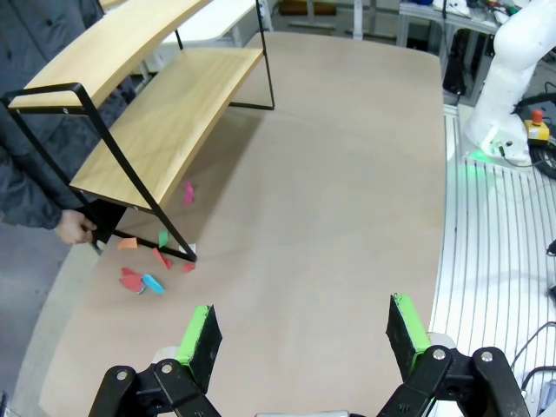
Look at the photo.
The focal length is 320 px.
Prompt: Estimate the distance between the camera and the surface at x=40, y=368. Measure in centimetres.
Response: 119.1

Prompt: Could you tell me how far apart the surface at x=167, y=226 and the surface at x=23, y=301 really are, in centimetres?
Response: 180.7

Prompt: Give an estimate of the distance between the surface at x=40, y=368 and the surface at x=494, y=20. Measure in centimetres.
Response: 330.8

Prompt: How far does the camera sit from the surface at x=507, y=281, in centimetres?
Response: 56.6

